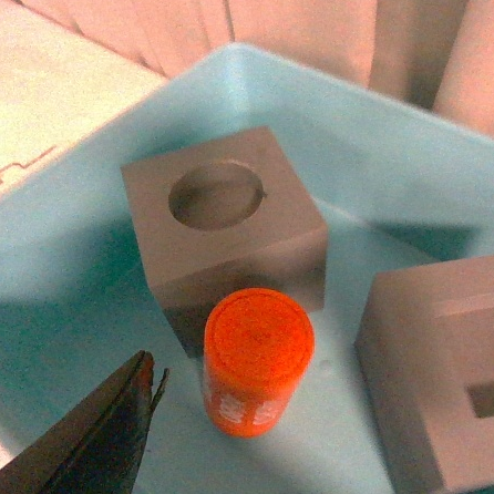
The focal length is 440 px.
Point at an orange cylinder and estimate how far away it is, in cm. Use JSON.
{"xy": [258, 360], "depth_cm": 17.0}
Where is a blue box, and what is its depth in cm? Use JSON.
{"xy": [390, 130], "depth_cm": 26.0}
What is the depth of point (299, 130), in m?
0.306
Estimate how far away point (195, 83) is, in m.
0.282
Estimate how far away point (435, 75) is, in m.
0.258
